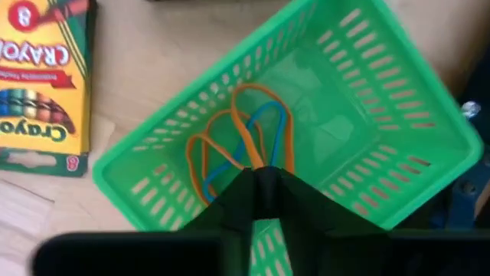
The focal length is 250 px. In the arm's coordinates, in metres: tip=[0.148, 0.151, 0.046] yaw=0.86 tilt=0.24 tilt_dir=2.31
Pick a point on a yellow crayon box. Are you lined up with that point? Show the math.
Yellow crayon box: at (47, 26)
Where the gripper would land: (267, 179)
Offset right in the picture: about -0.126 m
Offset up in the picture: about 0.077 m
Picture right, in the arm's axes = (cos(yaw), sin(yaw)) = (cos(0.86), sin(0.86)) = (0.652, 0.758)
Picture up, in the arm's axes = (-sin(yaw), cos(yaw)) = (-0.758, 0.652)
Move = offset right * picture right + offset up * picture up = -0.126 * (0.652, 0.758) + 0.077 * (-0.758, 0.652) = (-0.141, -0.045) m
New position = tip + move = (0.148, 0.151) + (-0.141, -0.045) = (0.007, 0.106) m
Length of the move = sqrt((-0.141)^2 + (-0.045)^2) = 0.148 m
Lined up (within 0.02 m)? 0.148 >= 0.02, so no
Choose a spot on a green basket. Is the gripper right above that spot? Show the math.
Green basket: at (387, 141)
Where the gripper would land: (267, 179)
Offset right in the picture: about 0.089 m
Offset up in the picture: about 0.009 m
Picture right, in the arm's axes = (cos(yaw), sin(yaw)) = (cos(0.86), sin(0.86)) = (0.652, 0.758)
Picture up, in the arm's axes = (-sin(yaw), cos(yaw)) = (-0.758, 0.652)
Move = offset right * picture right + offset up * picture up = 0.089 * (0.652, 0.758) + 0.009 * (-0.758, 0.652) = (0.051, 0.073) m
New position = tip + move = (0.148, 0.151) + (0.051, 0.073) = (0.199, 0.224) m
Length of the move = sqrt(0.051^2 + 0.073^2) = 0.089 m
Lined up (within 0.02 m)? 0.089 >= 0.02, so no
